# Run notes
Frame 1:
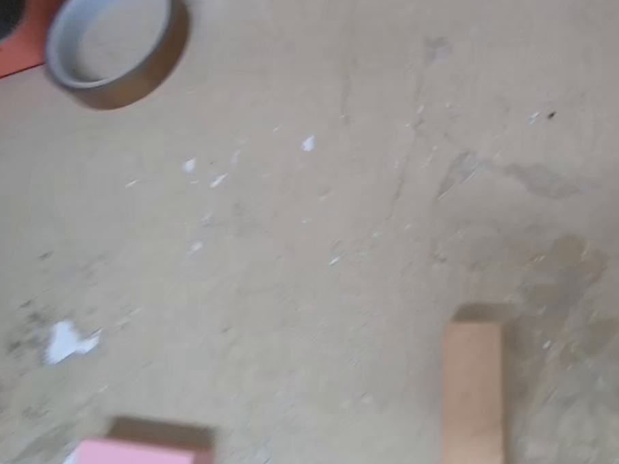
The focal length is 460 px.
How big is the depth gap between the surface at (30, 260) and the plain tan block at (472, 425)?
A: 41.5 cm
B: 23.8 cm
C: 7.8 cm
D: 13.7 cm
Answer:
D
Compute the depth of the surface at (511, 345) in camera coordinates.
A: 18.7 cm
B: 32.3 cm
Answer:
A
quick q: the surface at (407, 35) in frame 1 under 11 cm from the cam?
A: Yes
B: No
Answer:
B
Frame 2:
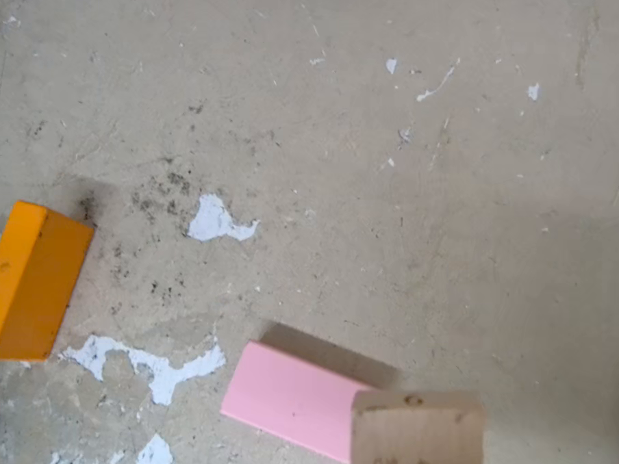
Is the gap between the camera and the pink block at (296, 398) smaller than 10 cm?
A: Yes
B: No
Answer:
B
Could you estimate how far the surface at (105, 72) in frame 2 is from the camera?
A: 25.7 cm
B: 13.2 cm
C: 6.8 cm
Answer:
A
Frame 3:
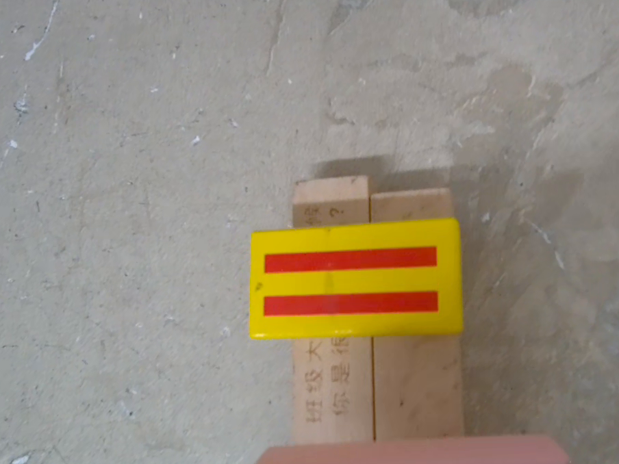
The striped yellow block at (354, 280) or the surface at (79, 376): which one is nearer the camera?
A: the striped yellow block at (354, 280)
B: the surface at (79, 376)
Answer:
A
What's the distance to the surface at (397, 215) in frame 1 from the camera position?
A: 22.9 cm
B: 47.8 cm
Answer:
A
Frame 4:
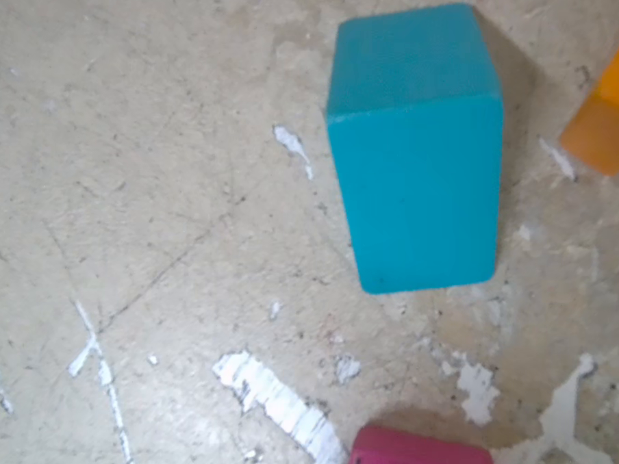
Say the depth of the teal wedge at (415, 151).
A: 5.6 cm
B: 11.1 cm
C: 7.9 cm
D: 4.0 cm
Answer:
C
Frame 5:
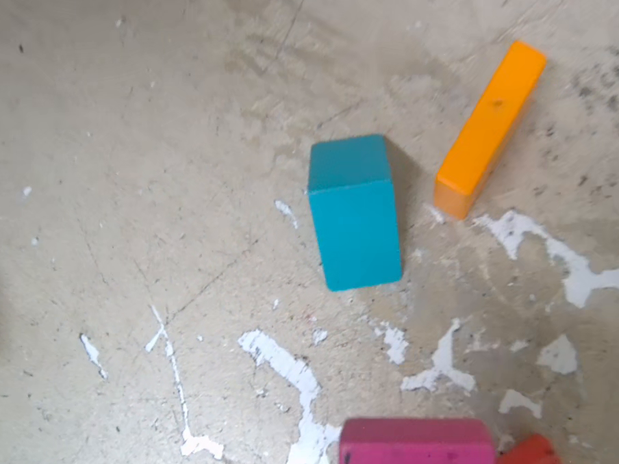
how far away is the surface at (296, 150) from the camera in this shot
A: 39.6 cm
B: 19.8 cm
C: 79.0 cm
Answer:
B
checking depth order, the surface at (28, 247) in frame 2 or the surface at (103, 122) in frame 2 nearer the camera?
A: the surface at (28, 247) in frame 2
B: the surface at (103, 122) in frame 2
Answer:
A
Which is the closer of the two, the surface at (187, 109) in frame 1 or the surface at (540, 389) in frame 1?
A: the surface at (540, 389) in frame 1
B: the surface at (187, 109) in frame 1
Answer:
A
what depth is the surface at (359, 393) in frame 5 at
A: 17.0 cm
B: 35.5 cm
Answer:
A
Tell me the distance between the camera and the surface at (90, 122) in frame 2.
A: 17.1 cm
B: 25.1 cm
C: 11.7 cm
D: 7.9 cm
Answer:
B
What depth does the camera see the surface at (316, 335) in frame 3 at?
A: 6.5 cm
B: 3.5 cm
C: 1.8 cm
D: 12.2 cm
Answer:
D
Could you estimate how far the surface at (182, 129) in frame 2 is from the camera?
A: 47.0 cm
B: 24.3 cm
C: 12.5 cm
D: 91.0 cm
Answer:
B
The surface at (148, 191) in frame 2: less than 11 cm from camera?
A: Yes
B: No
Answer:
B
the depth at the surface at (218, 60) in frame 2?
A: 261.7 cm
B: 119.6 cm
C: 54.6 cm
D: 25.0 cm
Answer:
D
